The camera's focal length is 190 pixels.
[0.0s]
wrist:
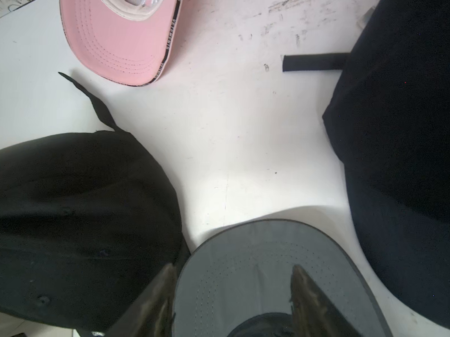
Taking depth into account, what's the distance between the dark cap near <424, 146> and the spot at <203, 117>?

7.3 inches

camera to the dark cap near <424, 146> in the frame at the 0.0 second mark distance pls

3.9 inches

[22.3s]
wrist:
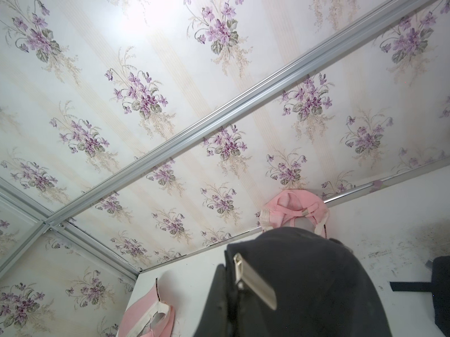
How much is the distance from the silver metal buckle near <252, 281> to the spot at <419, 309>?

18.2 inches

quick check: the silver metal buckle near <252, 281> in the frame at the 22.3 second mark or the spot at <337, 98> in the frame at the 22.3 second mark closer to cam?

The silver metal buckle near <252, 281> in the frame at the 22.3 second mark

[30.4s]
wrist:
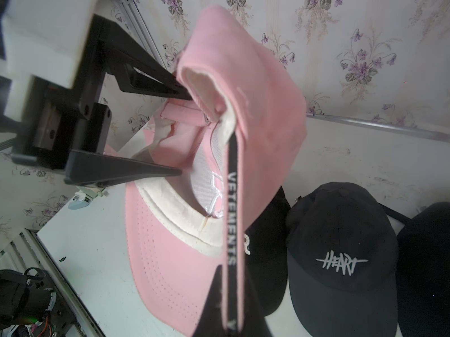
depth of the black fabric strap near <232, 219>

2.5 inches

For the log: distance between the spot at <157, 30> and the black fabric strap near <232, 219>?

34.7 inches

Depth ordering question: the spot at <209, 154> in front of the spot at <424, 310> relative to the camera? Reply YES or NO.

YES

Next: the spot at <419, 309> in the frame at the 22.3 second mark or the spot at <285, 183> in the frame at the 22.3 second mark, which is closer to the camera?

The spot at <419, 309> in the frame at the 22.3 second mark

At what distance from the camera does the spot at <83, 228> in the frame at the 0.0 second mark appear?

5.5 inches

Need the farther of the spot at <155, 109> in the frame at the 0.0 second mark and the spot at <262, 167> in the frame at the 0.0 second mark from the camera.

The spot at <155, 109> in the frame at the 0.0 second mark

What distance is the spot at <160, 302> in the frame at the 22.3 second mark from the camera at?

22.9 inches

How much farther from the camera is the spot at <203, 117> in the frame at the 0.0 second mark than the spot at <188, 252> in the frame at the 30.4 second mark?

2.2 inches

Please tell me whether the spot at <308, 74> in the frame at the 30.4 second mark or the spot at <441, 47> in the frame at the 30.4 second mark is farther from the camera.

The spot at <308, 74> in the frame at the 30.4 second mark

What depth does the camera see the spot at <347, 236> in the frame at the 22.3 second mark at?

18.7 inches

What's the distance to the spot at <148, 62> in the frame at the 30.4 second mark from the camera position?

6.2 inches

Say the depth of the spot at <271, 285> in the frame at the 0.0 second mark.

6.8 inches

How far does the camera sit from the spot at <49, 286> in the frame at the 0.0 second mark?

5.2 inches

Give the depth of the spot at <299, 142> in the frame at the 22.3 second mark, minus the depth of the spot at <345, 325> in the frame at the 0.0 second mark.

17.9 inches

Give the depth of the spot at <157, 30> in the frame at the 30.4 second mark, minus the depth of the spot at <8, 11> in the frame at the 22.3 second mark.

13.7 inches

